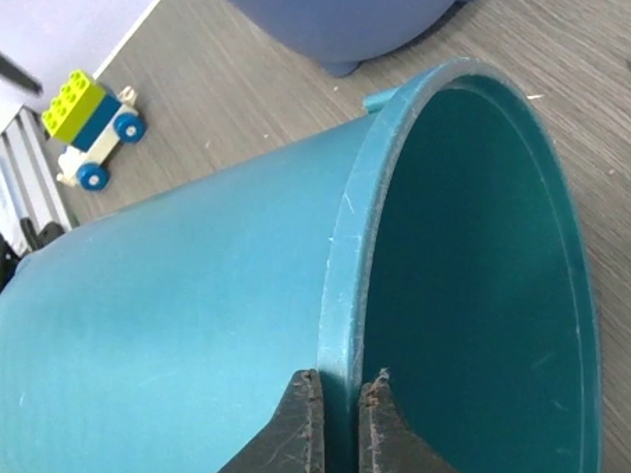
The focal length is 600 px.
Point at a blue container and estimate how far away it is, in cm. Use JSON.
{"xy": [369, 253], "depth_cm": 14.5}
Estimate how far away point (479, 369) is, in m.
0.286
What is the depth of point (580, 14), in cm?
39.1
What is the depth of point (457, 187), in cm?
25.5
